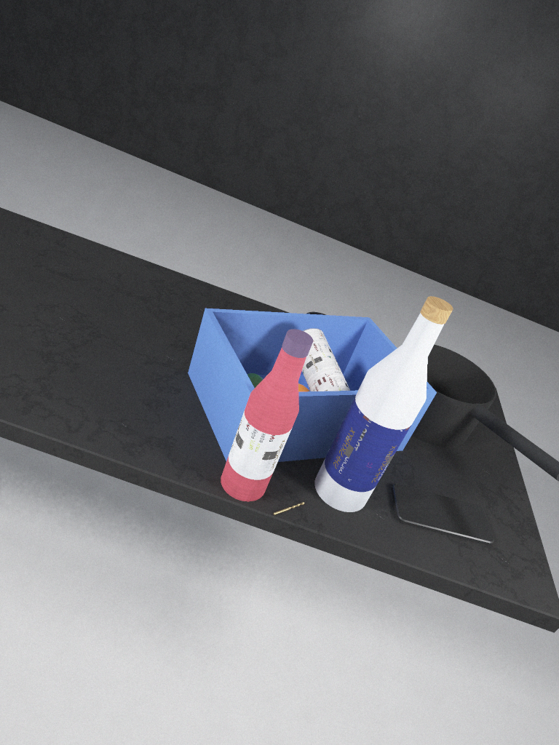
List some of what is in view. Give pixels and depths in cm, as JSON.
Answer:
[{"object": "bottle", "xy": [266, 422], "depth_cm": 62.4}]

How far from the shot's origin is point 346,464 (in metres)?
0.70

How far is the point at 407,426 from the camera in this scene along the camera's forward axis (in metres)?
0.66

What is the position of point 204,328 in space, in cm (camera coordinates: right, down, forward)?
(-11.0, -6.4, 81.2)

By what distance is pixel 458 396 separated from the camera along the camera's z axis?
1022 millimetres

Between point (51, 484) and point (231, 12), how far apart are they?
3255 mm

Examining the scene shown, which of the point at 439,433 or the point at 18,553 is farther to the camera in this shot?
the point at 18,553

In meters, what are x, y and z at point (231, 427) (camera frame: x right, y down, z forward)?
(-0.063, 0.072, 0.729)

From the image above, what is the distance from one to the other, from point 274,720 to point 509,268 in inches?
131.01

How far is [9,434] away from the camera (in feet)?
2.27

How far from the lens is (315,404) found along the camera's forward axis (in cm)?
72.6

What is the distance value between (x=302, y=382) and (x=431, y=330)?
14.51 inches

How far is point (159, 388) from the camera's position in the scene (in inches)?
32.33

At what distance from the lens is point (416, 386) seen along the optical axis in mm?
632

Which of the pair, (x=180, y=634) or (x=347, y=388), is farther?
(x=180, y=634)

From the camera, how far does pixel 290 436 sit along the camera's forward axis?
0.75m

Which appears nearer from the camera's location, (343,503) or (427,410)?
(343,503)

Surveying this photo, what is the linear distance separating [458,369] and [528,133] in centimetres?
301.8
